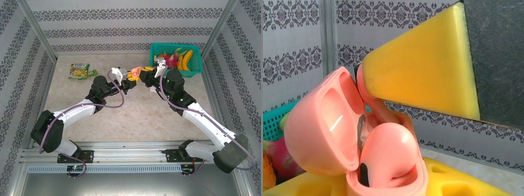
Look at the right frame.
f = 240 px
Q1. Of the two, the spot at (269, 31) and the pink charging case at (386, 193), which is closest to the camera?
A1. the pink charging case at (386, 193)

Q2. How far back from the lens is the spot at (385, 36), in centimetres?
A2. ~69.4 centimetres

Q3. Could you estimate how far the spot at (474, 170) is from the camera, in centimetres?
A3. ~59.6 centimetres

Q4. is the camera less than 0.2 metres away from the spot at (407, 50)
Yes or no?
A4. yes

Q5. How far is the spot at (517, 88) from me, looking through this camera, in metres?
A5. ~0.074 metres

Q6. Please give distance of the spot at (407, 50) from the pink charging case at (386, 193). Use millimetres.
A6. ~42 millimetres

